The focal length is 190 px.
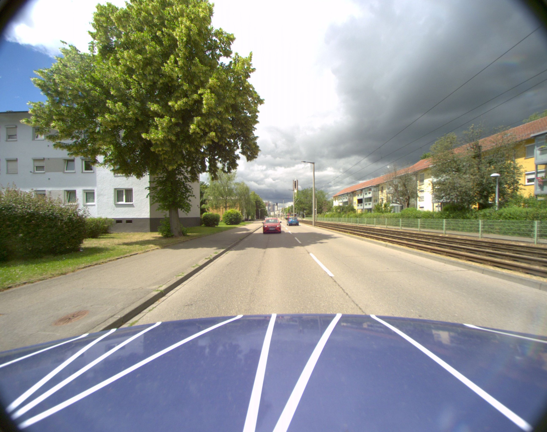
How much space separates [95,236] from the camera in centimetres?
1144

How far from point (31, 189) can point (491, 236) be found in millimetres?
34693

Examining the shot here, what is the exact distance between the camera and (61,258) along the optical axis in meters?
6.74

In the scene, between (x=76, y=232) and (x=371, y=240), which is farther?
(x=371, y=240)

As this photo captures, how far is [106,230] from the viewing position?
45.1 feet

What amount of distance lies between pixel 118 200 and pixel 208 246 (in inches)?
405

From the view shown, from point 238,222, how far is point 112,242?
21.4 metres

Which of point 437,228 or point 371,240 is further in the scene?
point 437,228

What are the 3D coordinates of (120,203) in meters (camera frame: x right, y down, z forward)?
(-12.13, -1.17, 15.09)

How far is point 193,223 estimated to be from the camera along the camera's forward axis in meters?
22.2

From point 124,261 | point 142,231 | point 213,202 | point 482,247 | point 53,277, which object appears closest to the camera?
point 53,277

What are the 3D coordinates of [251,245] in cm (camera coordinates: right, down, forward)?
(-140, 162, 1149)

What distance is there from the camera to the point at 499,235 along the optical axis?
12.9 meters

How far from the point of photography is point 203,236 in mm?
14186

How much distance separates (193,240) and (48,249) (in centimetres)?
638

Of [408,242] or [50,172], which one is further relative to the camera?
[50,172]

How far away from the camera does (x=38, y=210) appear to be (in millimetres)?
6068

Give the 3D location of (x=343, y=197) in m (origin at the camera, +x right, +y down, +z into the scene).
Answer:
(21.61, -6.50, 59.93)

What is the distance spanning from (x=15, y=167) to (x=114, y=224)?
985 centimetres

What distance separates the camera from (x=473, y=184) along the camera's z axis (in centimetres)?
1381

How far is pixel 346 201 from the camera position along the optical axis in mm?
58145

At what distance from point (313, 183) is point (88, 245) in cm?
2522

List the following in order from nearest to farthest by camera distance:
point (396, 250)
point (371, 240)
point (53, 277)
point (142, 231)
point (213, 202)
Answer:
point (53, 277) → point (396, 250) → point (371, 240) → point (142, 231) → point (213, 202)
